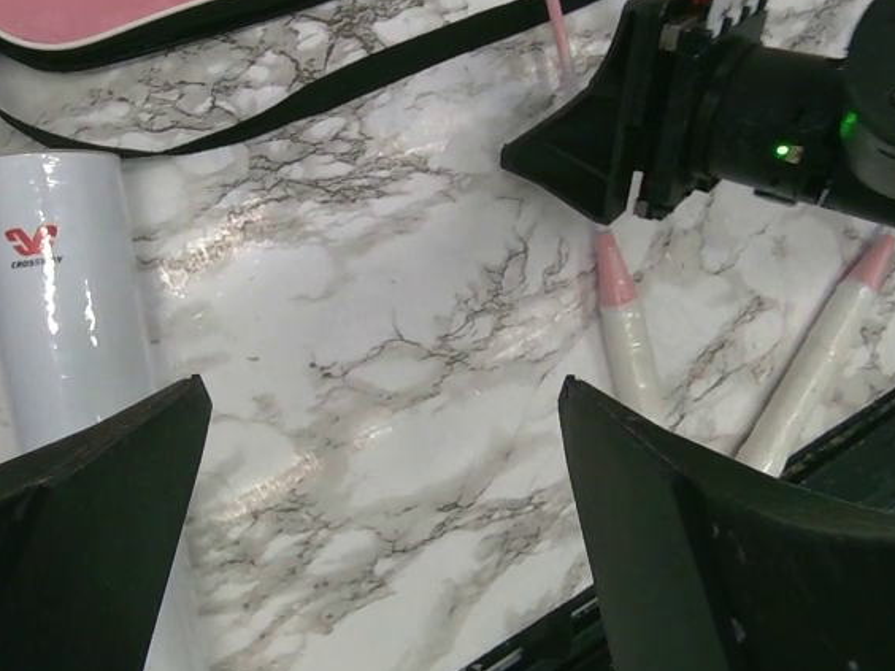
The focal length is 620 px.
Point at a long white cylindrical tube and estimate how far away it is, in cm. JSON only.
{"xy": [811, 375], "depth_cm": 42.5}
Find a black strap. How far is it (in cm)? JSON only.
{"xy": [505, 21], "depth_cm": 36.6}
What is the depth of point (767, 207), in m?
0.418
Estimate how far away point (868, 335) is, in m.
0.447
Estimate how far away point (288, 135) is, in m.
0.344
